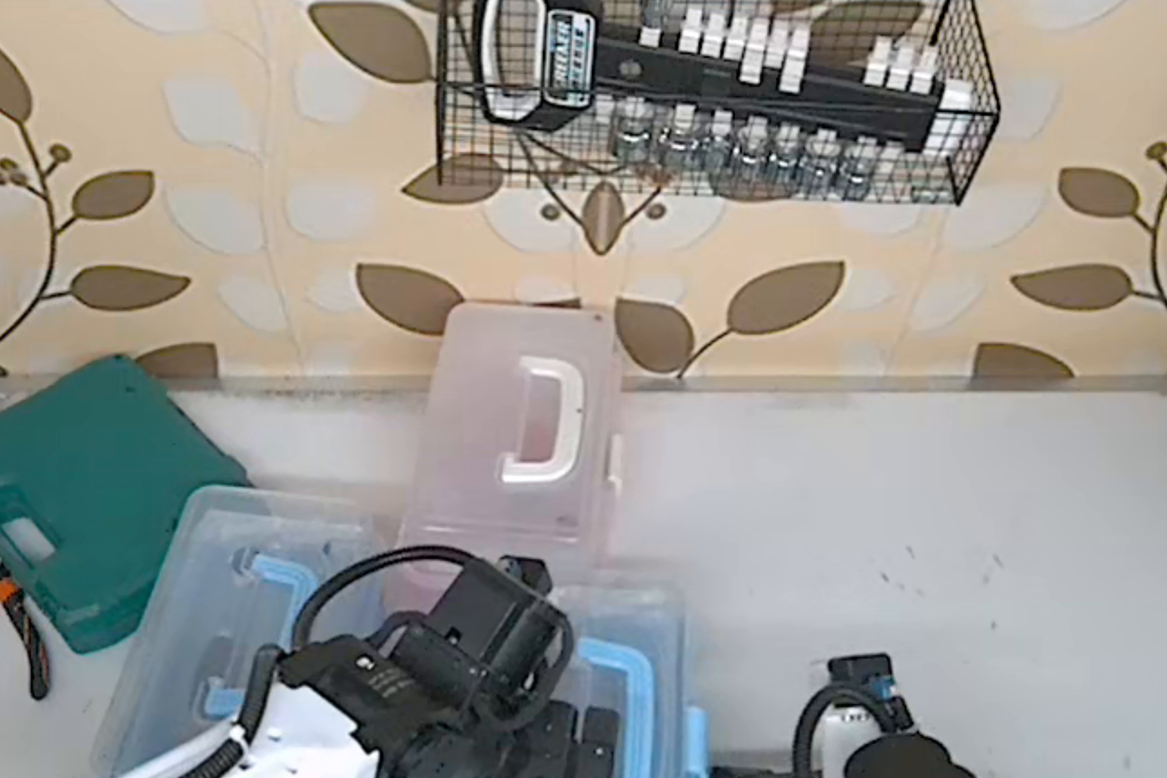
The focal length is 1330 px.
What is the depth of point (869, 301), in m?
1.189
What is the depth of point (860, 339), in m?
1.222
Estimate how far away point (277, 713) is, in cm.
59.4
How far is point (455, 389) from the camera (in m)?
1.073
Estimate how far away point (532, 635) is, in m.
0.683
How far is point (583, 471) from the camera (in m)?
1.004
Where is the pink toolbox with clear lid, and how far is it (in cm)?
(520, 440), 102.3 cm
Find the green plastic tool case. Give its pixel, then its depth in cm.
(104, 464), 111.2 cm
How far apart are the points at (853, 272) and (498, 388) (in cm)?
34.3
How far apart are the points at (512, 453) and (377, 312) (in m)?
0.263
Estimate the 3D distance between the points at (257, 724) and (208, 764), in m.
0.031
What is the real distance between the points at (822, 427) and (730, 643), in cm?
23.2
